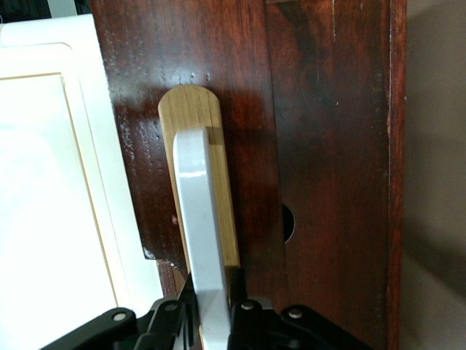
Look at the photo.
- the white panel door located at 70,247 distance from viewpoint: 0.229 m
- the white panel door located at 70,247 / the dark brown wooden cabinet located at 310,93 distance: 0.224 m
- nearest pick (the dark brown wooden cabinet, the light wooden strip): the light wooden strip
